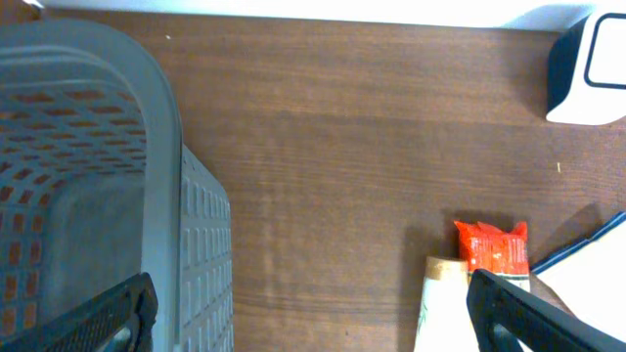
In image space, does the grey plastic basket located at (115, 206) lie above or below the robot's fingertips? above
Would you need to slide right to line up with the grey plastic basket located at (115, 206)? no
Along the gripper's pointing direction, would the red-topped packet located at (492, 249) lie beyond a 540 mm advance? no
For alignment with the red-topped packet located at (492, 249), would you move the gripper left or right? right
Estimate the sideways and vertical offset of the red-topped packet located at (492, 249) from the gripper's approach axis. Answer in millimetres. 215 right; 174 down
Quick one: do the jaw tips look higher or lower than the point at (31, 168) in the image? lower
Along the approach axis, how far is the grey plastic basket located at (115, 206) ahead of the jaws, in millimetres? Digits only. 297
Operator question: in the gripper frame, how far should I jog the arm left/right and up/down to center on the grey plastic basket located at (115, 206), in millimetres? 271 left; 154 down
